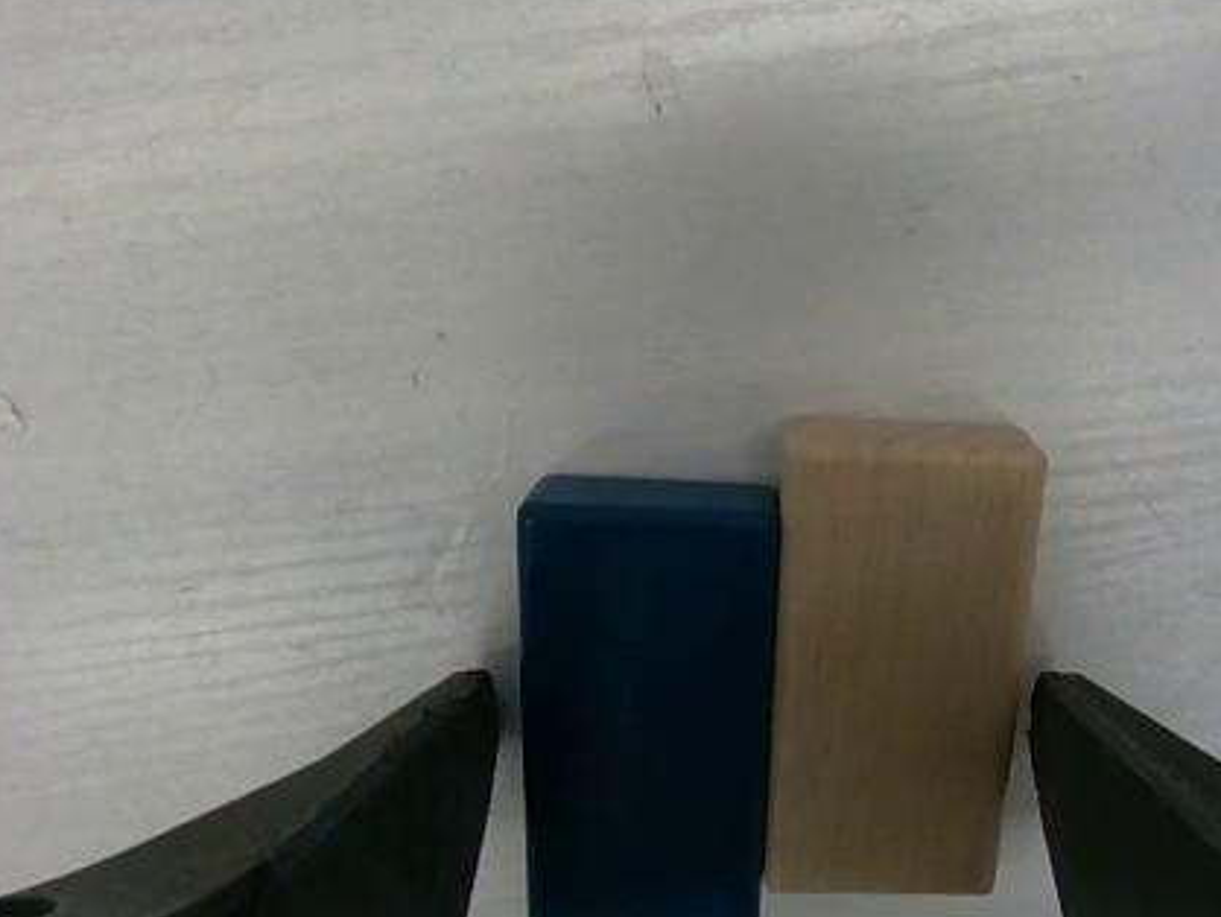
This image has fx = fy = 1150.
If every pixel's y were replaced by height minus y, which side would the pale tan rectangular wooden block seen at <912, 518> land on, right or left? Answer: right
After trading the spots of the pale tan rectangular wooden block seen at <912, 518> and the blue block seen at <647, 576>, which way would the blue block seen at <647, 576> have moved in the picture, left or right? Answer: right
